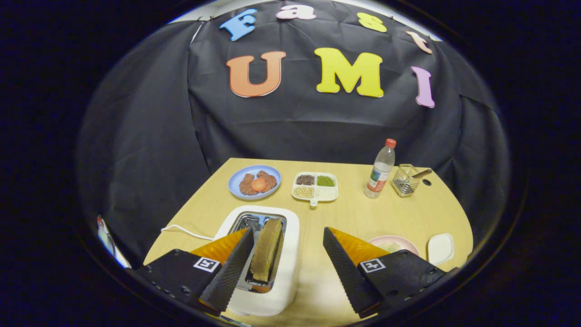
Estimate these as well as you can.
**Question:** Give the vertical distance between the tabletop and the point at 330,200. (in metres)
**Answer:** ~0.000 m

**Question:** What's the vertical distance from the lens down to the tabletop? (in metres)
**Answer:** ~0.349 m

